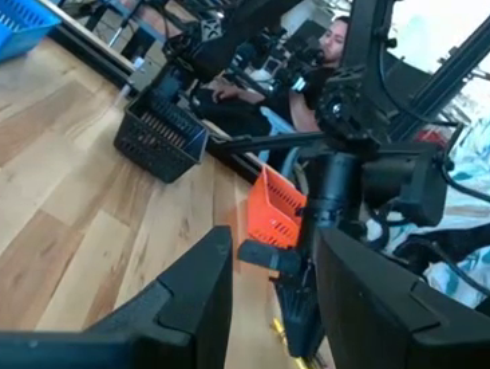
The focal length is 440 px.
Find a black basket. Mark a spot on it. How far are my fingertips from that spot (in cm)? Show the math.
Where the fingertips would meet: at (280, 248), depth ≈ 11.0 cm
Black basket: at (161, 137), depth ≈ 52.6 cm
Forward = object depth - fingertip depth = 52.6 - 11.0 = 41.6 cm
Right of the fingertips ≈ -10.6 cm
Down from the fingertips ≈ -6.1 cm
Distance = √(forward² + right² + down²) = √(41.6² + (-10.6)² + (-6.1)²) = 43.4 cm
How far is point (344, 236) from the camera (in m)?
0.10
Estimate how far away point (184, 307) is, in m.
0.06
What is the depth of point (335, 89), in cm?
45.6
